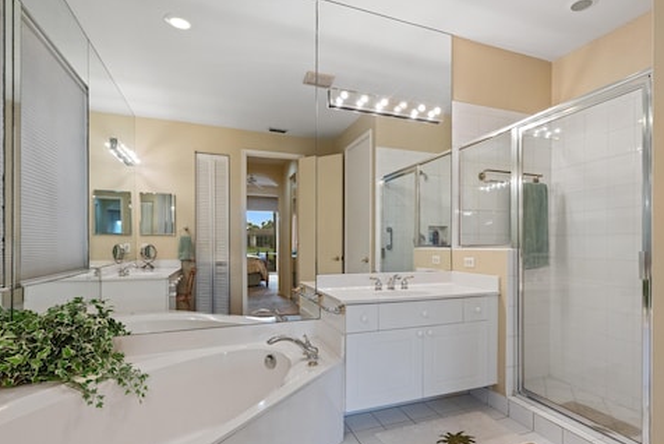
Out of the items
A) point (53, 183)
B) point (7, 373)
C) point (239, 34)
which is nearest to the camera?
point (7, 373)

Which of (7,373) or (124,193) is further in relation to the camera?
(124,193)

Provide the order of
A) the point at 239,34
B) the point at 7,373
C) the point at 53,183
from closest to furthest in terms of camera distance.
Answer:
the point at 7,373 < the point at 53,183 < the point at 239,34

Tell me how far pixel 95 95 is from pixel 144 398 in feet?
5.41

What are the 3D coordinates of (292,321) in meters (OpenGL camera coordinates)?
(-0.24, -0.66, -2.23)

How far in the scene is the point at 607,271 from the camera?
2.08 meters

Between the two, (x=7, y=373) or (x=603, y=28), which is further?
(x=603, y=28)

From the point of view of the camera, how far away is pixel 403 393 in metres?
1.92

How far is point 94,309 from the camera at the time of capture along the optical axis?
1.98 m

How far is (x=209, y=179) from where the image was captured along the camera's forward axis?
2.22 m

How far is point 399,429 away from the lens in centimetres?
197

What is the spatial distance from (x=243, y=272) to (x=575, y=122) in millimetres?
2447

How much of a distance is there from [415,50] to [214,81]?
4.71 ft

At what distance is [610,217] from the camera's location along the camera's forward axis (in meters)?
2.11

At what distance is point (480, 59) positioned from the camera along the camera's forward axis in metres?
2.70

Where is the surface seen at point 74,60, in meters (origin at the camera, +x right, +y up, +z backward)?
(-1.38, 0.86, -2.13)

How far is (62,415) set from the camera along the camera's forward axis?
4.53ft

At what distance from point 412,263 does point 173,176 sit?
1.70 metres

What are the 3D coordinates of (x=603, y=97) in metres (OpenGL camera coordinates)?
(1.46, 0.67, -1.74)

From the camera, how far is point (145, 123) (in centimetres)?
221

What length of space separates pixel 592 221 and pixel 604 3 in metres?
1.40

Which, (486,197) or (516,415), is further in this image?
(486,197)

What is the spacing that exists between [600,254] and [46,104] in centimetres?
335
